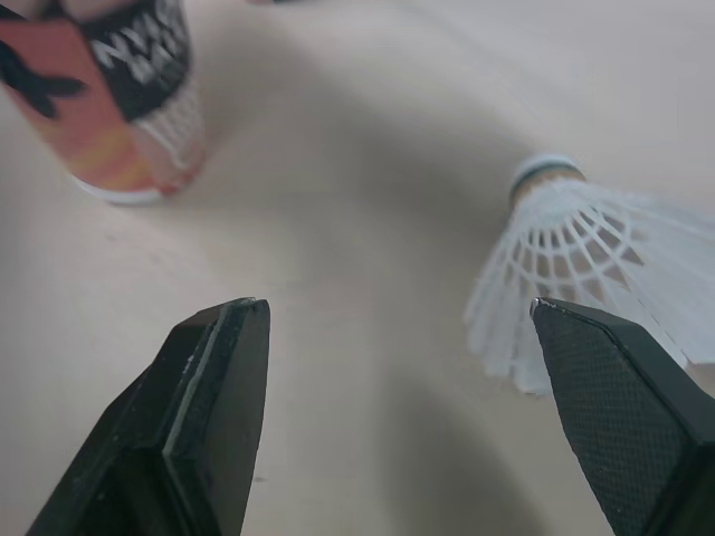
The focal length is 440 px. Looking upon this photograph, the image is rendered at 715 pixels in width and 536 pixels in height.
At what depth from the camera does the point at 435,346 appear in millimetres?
126

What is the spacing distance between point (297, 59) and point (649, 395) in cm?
21.1

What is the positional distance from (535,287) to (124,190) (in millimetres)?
152

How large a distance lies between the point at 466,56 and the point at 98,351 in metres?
0.20

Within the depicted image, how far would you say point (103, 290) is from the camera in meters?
0.14

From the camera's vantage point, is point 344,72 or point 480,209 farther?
point 344,72

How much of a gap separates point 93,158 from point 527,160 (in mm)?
156

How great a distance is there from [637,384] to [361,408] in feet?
0.22

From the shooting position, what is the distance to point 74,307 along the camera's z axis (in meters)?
0.14

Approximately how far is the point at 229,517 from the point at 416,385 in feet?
0.21

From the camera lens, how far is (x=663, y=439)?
0.06 m

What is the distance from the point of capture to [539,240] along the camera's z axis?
140 mm

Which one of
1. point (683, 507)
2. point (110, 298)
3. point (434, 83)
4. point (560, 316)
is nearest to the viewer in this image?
point (683, 507)

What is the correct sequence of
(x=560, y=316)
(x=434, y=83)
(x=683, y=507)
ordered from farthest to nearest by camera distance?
1. (x=434, y=83)
2. (x=560, y=316)
3. (x=683, y=507)

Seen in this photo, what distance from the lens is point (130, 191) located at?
168 millimetres

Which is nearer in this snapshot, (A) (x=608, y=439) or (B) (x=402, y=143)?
(A) (x=608, y=439)

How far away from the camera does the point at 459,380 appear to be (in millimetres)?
120

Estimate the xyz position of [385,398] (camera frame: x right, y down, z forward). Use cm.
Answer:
(0.8, 3.4, 11.8)

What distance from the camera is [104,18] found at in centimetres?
11.9

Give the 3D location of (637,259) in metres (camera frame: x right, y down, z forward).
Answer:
(0.086, -0.003, 0.132)

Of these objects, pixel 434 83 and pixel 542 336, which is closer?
pixel 542 336

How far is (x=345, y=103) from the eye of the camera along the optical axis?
19.5 cm

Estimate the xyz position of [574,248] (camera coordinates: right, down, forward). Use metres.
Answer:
(0.069, -0.007, 0.136)
